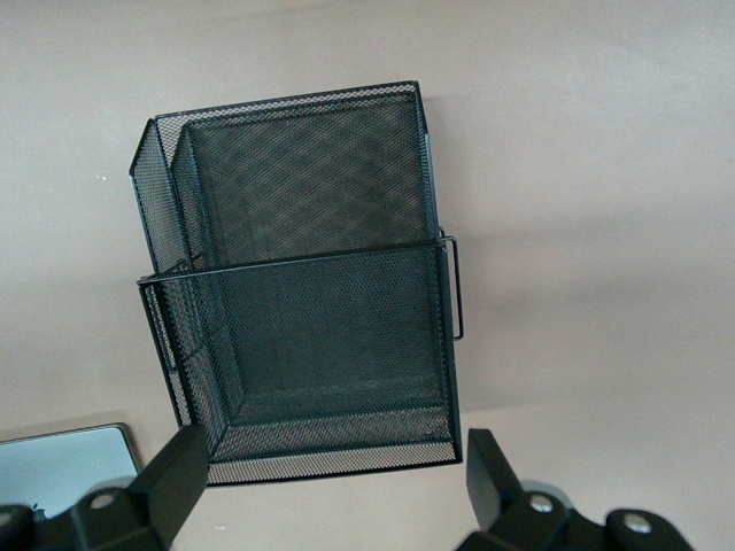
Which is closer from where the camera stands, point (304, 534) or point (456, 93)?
point (456, 93)

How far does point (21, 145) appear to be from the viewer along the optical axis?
477mm

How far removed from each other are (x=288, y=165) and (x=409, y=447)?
12.29 inches

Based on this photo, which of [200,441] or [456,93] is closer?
[200,441]

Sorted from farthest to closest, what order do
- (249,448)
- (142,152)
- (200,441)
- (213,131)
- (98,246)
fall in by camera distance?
(98,246)
(213,131)
(249,448)
(142,152)
(200,441)

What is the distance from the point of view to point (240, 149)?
476 millimetres

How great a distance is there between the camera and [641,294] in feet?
1.673

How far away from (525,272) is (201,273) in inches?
13.65

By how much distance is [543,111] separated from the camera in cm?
46.2

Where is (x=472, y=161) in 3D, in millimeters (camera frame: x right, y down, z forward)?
(110, -125, 476)

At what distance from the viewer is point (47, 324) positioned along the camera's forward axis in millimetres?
529

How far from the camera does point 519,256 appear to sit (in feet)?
1.644

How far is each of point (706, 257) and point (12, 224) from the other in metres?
0.788

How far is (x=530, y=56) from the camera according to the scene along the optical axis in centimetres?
45.0

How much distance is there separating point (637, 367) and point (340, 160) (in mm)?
431

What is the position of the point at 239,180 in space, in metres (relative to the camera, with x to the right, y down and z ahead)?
(-0.143, -0.105, 0.484)

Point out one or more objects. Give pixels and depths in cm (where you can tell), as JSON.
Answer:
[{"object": "black two-tier mesh basket", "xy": [304, 287]}, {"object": "shut silver laptop", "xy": [57, 464], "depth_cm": 57.4}]

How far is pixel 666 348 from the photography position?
0.526 meters
